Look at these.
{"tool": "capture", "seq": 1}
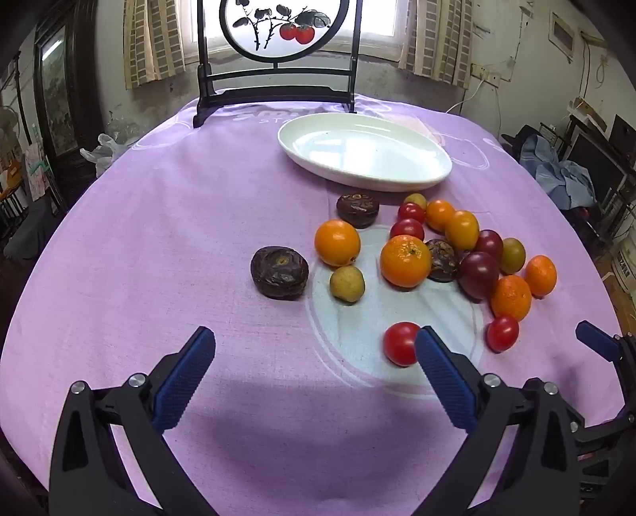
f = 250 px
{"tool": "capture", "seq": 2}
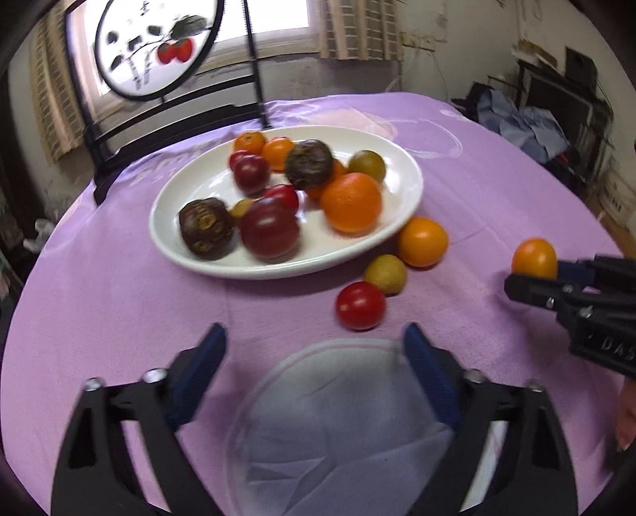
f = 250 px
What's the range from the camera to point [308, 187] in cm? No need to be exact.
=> Point [308, 187] sits about 18 centimeters away.
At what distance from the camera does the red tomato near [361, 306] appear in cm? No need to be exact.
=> I'd say 13 centimeters.
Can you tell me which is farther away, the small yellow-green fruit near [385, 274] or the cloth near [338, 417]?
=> I'd go with the small yellow-green fruit.
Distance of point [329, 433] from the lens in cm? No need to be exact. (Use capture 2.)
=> I'd say 10 centimeters.
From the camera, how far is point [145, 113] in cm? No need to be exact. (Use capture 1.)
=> Roughly 93 centimeters from the viewpoint.
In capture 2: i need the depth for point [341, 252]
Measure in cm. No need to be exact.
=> Looks like 13 centimeters.
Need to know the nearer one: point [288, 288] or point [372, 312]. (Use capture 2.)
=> That's point [372, 312].
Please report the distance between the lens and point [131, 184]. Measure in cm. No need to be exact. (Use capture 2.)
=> The camera is 31 centimeters from point [131, 184].
